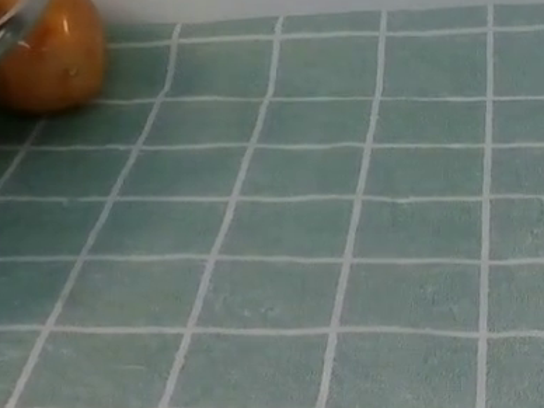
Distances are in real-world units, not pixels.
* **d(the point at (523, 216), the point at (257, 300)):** 10.0 cm.
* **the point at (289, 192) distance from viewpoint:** 47.6 cm.
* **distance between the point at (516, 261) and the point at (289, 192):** 9.6 cm.
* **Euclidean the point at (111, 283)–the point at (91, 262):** 1.7 cm.
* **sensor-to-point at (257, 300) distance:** 42.1 cm.
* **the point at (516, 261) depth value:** 42.2 cm.
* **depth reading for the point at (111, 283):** 43.7 cm.
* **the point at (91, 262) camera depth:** 45.1 cm.
